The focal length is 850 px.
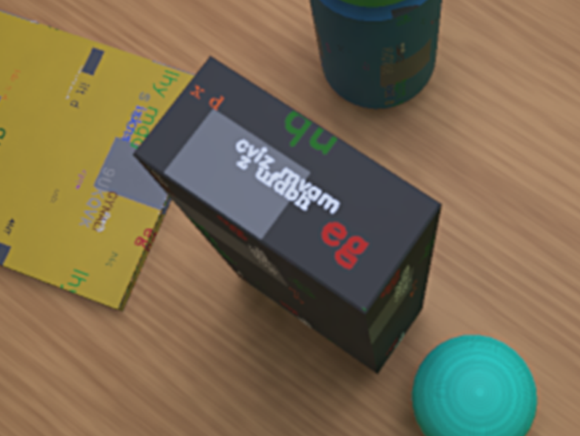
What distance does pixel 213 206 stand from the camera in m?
0.26

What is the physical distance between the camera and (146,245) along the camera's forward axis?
44.3 cm

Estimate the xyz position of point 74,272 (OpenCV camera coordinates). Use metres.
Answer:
(-0.110, 0.028, 0.442)

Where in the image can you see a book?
(7, 142)

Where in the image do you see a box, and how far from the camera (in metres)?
(296, 211), 0.252 metres

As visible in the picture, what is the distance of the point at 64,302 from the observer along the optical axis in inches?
17.66

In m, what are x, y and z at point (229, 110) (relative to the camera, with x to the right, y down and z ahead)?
(-0.018, -0.033, 0.263)

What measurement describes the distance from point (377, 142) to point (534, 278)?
4.25 inches

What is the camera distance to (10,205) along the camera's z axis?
45.7 centimetres

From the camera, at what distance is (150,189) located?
45.0 centimetres

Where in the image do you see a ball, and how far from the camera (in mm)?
(473,398), 356 mm

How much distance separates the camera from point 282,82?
0.47 meters

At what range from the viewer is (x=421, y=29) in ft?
1.25

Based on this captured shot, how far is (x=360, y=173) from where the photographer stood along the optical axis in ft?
0.83
